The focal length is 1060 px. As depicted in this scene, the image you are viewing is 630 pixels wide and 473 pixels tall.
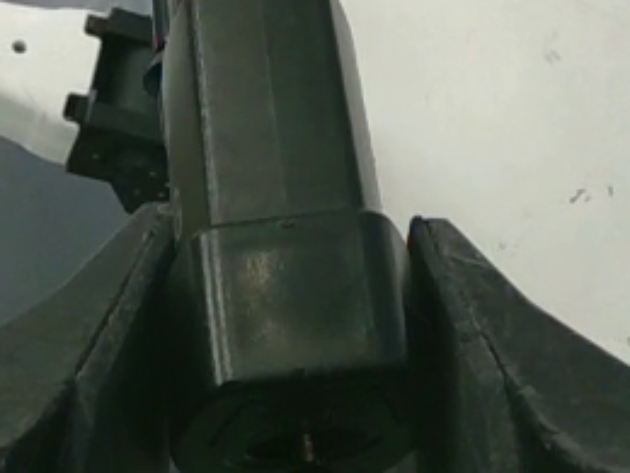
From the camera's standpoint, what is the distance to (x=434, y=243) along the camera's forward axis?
13.0 cm

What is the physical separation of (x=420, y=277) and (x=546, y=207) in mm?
405

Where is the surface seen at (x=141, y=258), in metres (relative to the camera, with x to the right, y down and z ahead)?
(-0.020, 0.002, 0.123)

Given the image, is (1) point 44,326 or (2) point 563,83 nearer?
(1) point 44,326

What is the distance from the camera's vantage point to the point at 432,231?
0.442ft

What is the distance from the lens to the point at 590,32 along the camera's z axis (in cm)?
53.8

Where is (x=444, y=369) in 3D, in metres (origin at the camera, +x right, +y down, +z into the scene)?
(0.013, 0.013, 0.109)

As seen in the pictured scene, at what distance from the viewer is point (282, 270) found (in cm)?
10.8

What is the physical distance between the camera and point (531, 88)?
546 millimetres

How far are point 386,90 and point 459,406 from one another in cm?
51.8

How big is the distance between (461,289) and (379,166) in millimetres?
482

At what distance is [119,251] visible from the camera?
0.412ft

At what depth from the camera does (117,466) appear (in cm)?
9.8

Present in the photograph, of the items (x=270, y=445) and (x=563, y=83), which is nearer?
(x=270, y=445)

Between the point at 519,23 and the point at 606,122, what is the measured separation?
0.088 m

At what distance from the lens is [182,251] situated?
0.116m

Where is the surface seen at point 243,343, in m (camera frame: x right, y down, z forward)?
(-0.007, 0.010, 0.104)

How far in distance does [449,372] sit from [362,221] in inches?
0.70

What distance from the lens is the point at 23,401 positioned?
8.2cm

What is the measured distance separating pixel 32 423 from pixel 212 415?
0.105 feet
